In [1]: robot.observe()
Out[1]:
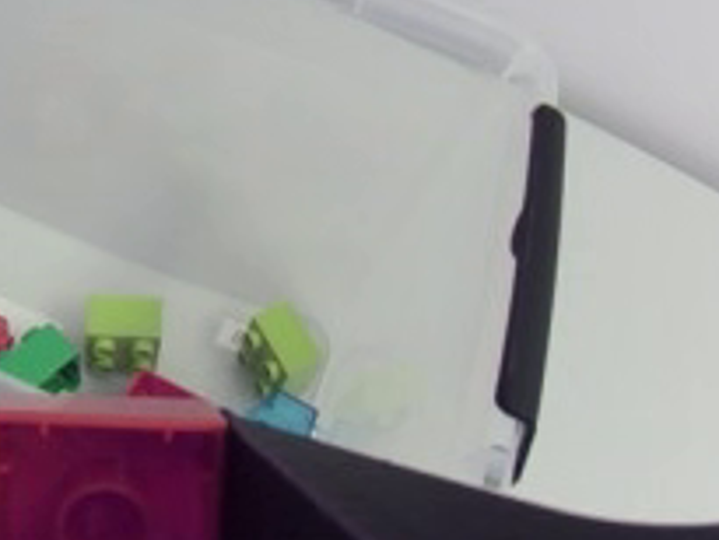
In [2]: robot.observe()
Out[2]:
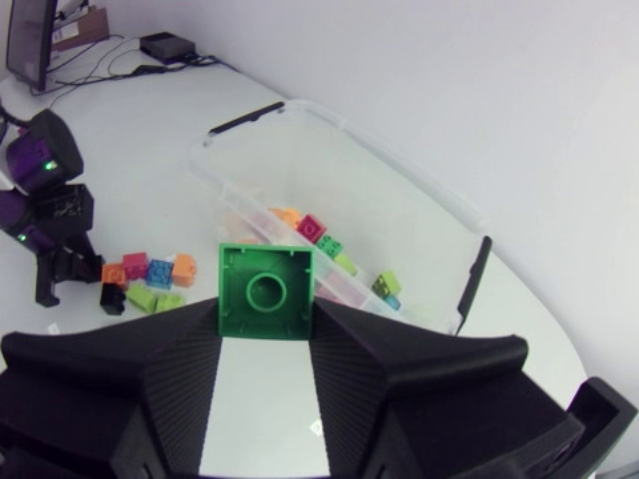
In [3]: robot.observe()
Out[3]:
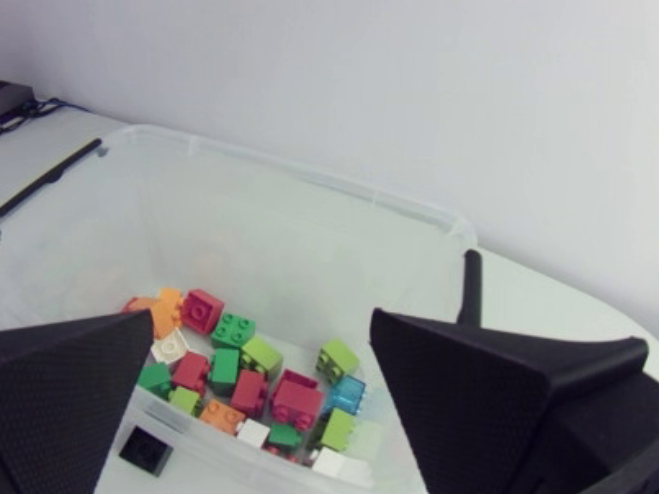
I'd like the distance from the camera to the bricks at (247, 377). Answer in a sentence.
The bricks at (247, 377) sit about 0.280m away.
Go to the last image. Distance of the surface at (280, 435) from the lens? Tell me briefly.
About 0.250m.
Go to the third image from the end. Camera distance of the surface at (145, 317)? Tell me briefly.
Somewhere near 0.322m.
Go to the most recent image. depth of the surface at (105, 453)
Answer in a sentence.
Its depth is about 0.065m.
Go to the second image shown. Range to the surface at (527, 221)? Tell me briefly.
Roughly 0.472m from the viewpoint.
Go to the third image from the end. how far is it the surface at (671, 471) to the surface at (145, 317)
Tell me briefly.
Roughly 0.289m in a straight line.
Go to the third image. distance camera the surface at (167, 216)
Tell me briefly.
Approximately 0.312m.
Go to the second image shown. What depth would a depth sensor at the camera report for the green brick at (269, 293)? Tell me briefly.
Roughly 0.101m.
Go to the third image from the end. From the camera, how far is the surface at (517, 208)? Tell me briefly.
Around 0.214m.
